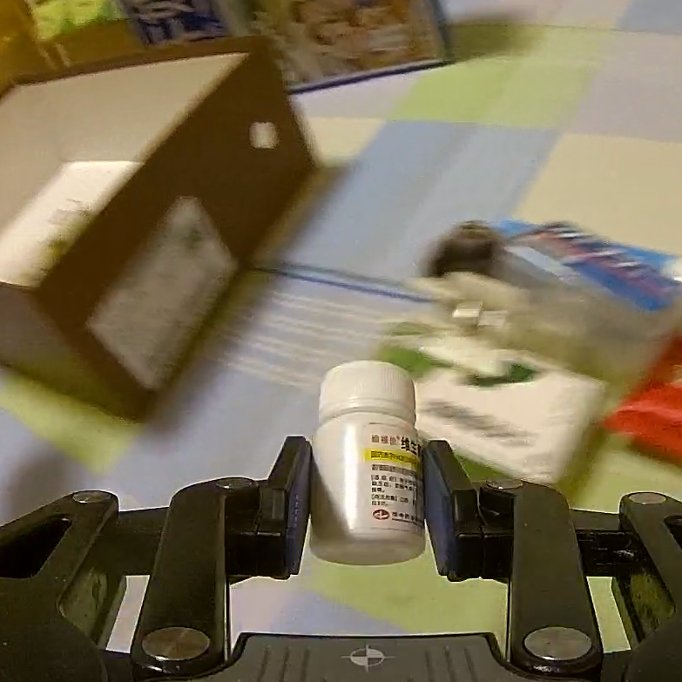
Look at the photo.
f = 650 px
If you covered the half of the photo that does show the part of the green-and-white carton at pixel (500, 401), which half would stay visible, left or right? Answer in JSON.
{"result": "left"}
With scissors working up from the picture's bottom, which of the blue-labelled tube pack or the red packet at pixel (671, 401) do they reach first? Answer in JSON.
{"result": "the red packet"}
In a horizontally mirrored copy of this shot, the red packet at pixel (671, 401) sits on which side of the white pill bottle at pixel (368, 462), left or right? Answer in JSON.
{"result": "left"}
To close the gap between the white pill bottle at pixel (368, 462) and the blue-labelled tube pack by moving only the blue-labelled tube pack, which way should the arm slide it in the image, left or right? Answer in JSON.
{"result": "left"}
A helper must lay a rope straight from the camera to one object. Which requires the shortest rope, the white pill bottle at pixel (368, 462) or the red packet at pixel (671, 401)? Answer in JSON.
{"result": "the white pill bottle"}
With a dark bar growing down from the image's top, would the red packet at pixel (671, 401) stay uncovered longer than the blue-labelled tube pack? Answer in JSON.
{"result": "yes"}
